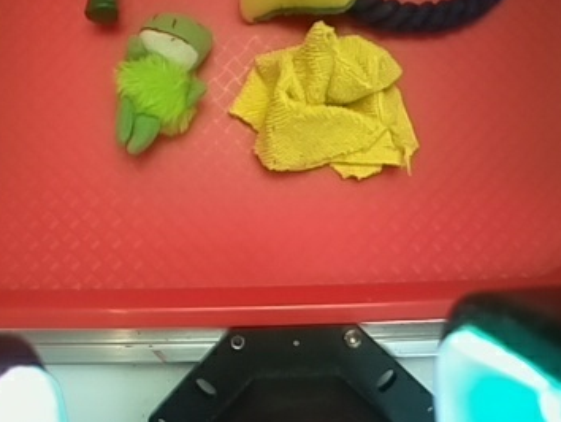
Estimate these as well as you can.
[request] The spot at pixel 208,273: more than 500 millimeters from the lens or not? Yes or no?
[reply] no
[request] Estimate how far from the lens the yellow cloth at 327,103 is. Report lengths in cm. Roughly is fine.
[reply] ~27 centimeters
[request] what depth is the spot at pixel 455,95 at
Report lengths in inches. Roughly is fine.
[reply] ~12 inches
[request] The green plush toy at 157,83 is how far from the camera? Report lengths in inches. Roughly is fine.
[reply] ~10 inches
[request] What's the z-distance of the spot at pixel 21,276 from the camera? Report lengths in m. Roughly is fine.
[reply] ~0.28 meters
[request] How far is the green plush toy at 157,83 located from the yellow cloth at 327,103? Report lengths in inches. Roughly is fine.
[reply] ~3 inches
